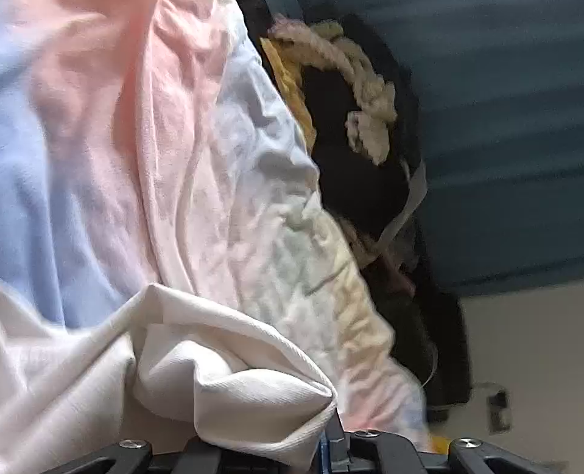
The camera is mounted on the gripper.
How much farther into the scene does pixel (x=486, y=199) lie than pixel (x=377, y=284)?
0.31m
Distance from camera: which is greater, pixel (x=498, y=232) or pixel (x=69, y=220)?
Pixel (x=498, y=232)
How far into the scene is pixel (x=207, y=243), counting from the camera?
0.38m
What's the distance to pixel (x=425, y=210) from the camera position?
1.84m
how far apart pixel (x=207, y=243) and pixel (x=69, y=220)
0.16m
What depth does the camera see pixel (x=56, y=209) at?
0.23m
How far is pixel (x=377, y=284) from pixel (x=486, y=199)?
0.68m
